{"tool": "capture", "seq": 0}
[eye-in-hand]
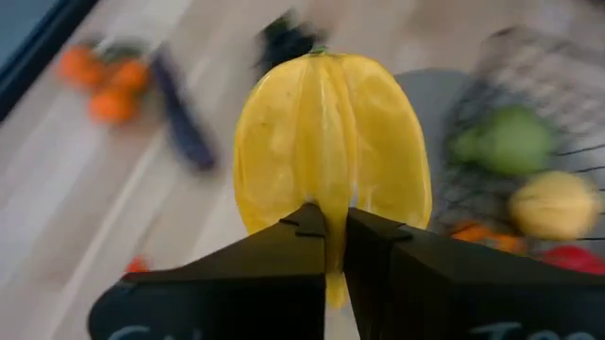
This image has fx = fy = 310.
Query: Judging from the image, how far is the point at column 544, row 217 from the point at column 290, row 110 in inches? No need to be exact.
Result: 13
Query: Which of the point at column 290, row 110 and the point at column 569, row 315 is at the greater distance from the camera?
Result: point at column 290, row 110
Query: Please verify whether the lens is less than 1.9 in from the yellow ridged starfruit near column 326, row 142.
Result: no
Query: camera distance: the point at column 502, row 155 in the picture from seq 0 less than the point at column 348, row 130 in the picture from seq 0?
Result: no
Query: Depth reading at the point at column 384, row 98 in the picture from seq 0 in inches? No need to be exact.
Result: 4
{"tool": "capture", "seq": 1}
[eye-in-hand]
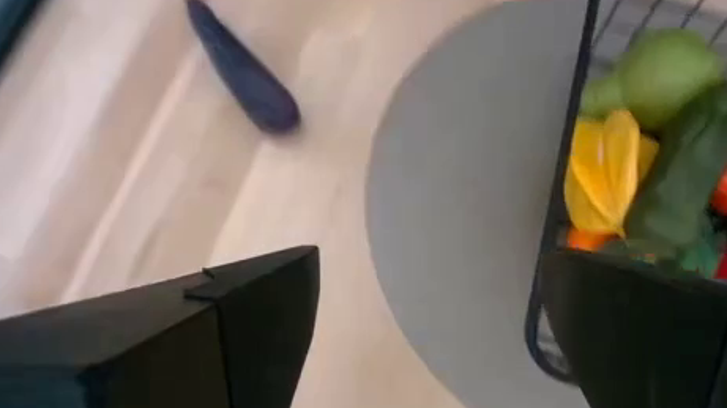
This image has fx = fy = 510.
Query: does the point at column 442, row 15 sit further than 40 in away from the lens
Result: no
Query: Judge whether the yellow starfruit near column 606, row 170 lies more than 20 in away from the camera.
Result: no
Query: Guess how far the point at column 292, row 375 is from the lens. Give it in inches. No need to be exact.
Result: 4
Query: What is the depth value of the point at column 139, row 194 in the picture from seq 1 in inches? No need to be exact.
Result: 16
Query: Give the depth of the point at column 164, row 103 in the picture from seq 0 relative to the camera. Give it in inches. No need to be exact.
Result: 13
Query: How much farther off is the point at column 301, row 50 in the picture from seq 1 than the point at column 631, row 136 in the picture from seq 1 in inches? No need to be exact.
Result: 4
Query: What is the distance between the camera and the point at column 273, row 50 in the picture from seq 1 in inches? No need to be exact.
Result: 17
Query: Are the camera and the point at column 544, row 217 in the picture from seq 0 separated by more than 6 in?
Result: yes
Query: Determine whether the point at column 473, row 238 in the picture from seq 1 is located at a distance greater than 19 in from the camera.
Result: no
